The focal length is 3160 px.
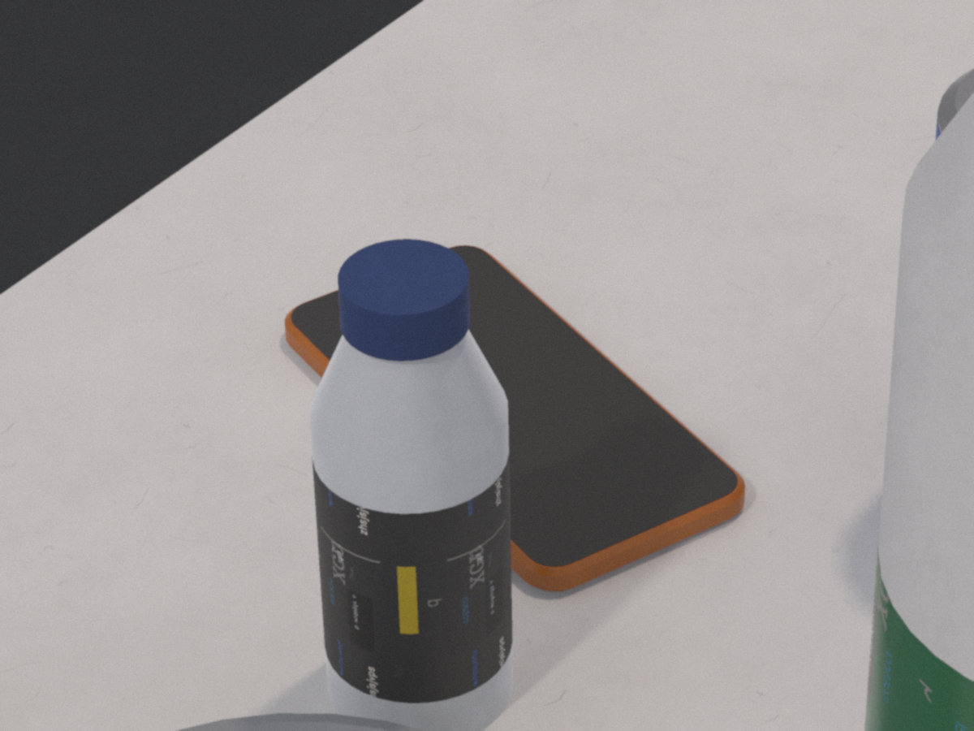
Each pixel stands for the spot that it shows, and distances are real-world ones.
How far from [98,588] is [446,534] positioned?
0.426ft

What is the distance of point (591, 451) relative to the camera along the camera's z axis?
0.856 metres

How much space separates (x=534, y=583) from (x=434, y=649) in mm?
69

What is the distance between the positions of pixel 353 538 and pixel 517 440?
0.415 ft

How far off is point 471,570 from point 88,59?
84.11 inches

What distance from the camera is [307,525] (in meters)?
0.846

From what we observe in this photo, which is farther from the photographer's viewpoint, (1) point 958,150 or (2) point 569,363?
(2) point 569,363

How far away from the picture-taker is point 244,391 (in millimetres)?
894

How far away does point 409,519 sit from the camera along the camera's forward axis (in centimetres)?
73.3

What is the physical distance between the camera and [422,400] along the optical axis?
72.1cm

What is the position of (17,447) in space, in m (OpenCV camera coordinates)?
(-0.130, 0.023, 0.875)

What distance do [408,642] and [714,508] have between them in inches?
4.61

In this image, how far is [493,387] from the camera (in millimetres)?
736

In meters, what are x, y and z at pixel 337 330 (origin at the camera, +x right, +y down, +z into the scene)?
(-0.043, -0.010, 0.902)

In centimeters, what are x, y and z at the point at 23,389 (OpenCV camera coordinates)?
(-13.2, 0.7, 89.6)

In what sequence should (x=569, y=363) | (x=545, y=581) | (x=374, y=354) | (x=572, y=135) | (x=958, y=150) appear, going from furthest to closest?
(x=572, y=135) → (x=569, y=363) → (x=545, y=581) → (x=374, y=354) → (x=958, y=150)

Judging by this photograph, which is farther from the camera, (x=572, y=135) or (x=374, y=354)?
(x=572, y=135)

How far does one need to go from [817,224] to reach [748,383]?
0.083 m

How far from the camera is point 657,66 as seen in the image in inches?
40.51

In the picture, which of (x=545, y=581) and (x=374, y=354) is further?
(x=545, y=581)

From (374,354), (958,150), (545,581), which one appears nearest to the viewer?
(958,150)

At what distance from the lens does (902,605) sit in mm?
578

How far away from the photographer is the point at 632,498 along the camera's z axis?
0.840 metres
